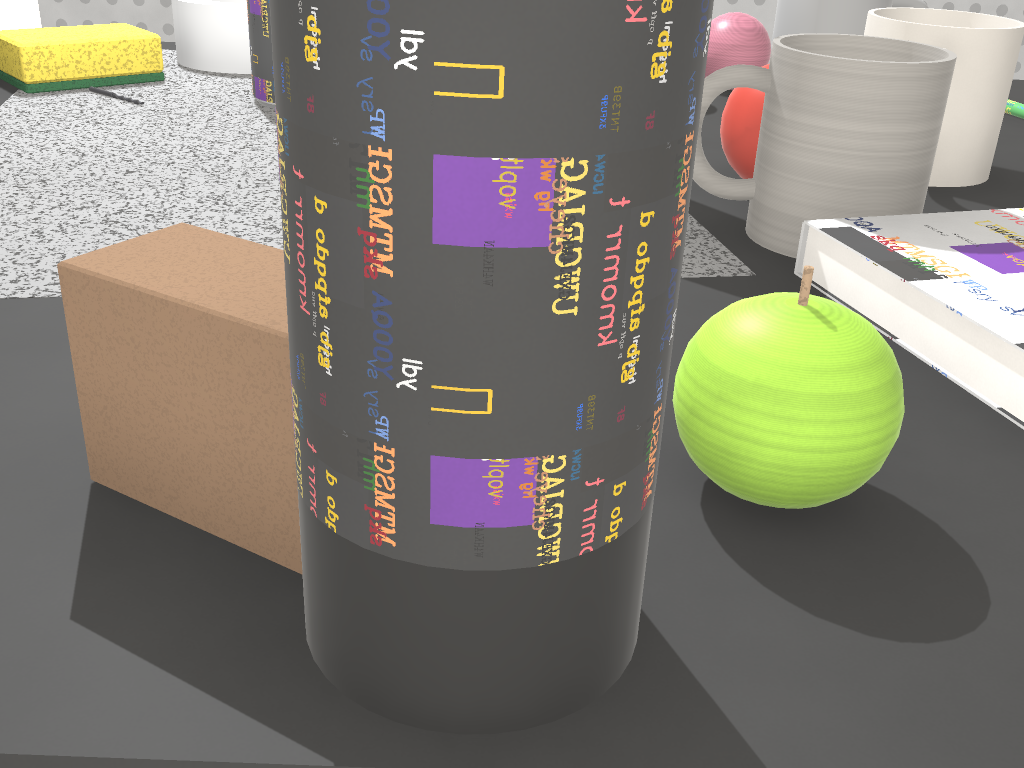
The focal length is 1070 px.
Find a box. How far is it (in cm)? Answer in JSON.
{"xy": [189, 381], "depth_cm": 25.0}
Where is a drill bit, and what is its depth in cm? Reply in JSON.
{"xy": [114, 95], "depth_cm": 70.7}
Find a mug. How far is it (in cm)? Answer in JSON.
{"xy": [834, 131], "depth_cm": 44.7}
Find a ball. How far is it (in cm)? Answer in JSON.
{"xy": [737, 42], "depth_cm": 78.5}
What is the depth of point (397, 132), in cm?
16.1
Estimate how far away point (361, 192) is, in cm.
16.8
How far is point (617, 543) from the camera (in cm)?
20.6
